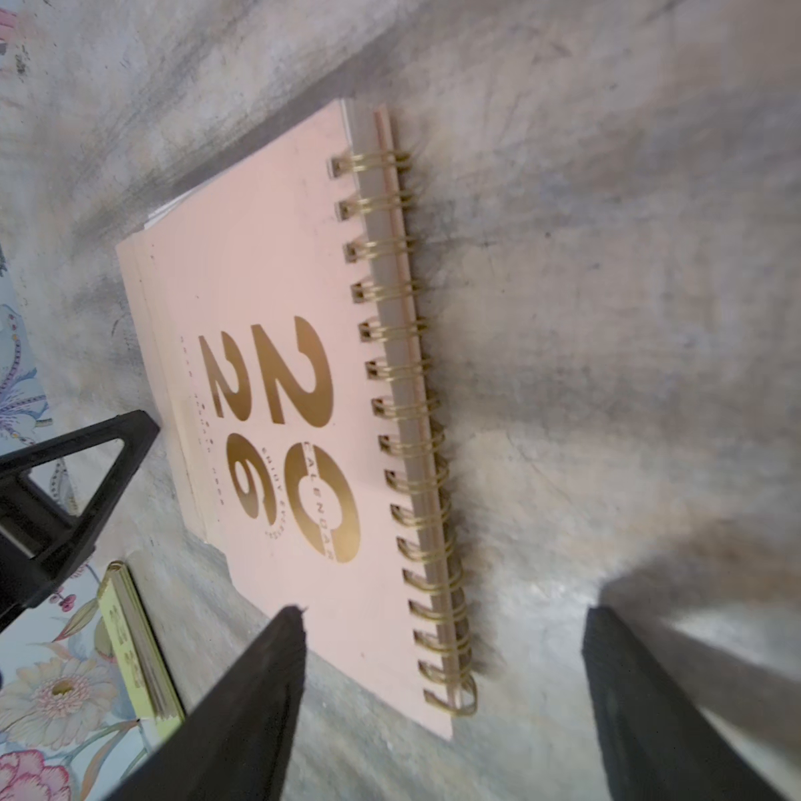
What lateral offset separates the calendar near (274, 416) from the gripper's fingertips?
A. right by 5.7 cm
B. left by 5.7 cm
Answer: B. left by 5.7 cm
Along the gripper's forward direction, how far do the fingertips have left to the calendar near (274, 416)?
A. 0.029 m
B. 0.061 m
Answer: B. 0.061 m
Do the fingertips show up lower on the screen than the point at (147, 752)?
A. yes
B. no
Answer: B. no
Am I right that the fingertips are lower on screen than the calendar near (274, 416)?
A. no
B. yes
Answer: B. yes
